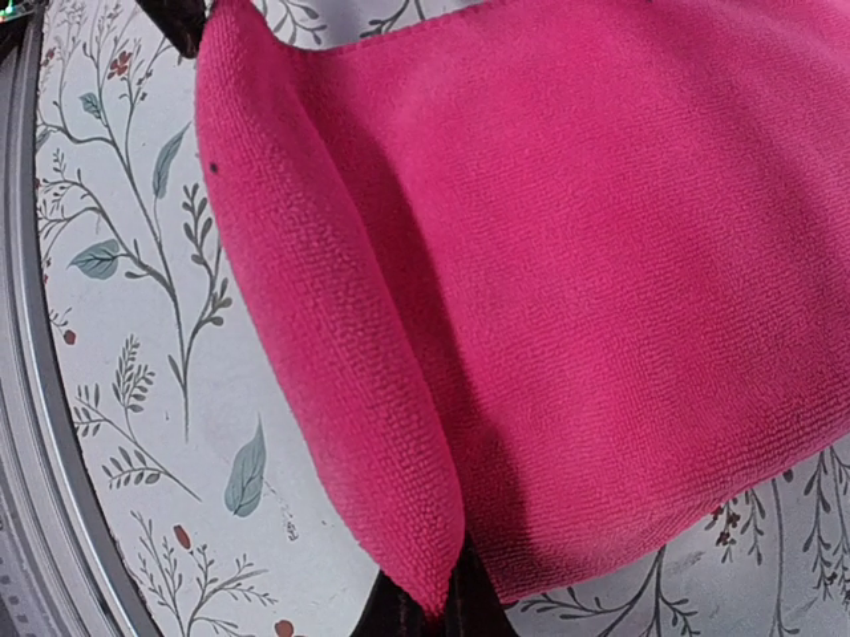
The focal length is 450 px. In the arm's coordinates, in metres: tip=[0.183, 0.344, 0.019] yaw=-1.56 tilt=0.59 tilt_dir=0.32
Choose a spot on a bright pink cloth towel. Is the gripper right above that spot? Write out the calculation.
Bright pink cloth towel: at (535, 235)
Going straight down, the gripper lands at: (433, 546)
Offset right in the picture ≈ 0.025 m
Offset up in the picture ≈ 0.068 m
Picture right, in the arm's axes = (cos(yaw), sin(yaw)) = (cos(-1.56), sin(-1.56)) = (0.011, -1.000)
Picture up, in the arm's axes = (-sin(yaw), cos(yaw)) = (1.000, 0.011)
Move = offset right × picture right + offset up × picture up = 0.025 × (0.011, -1.000) + 0.068 × (1.000, 0.011) = (0.068, -0.024) m
New position = tip + move = (0.183, 0.344) + (0.068, -0.024) = (0.251, 0.320) m
Distance to move = √(0.068² + (-0.024)²) = 0.072 m
Lined up (within 0.02 m)? 0.072 ≥ 0.02, so no
